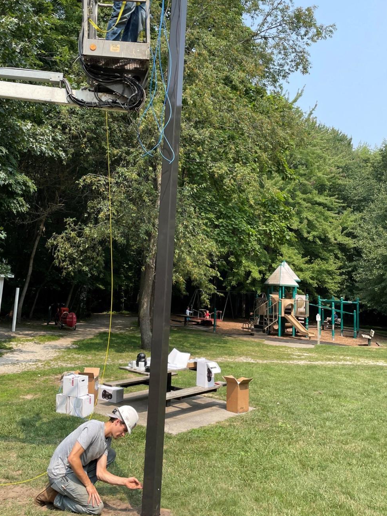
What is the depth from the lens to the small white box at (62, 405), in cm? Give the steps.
Opposite edges: (62, 393), (61, 414)
Physical size parallel to the image plane ≈ 29.0 cm
Size in pixels = √((62 − 61)² + (414 − 393)²) = 21 px
Focal length ≈ 520 px
Depth = focal length × physical size ÷ size in pixels = 520 × 29.0 ÷ 21 = 718.1 cm
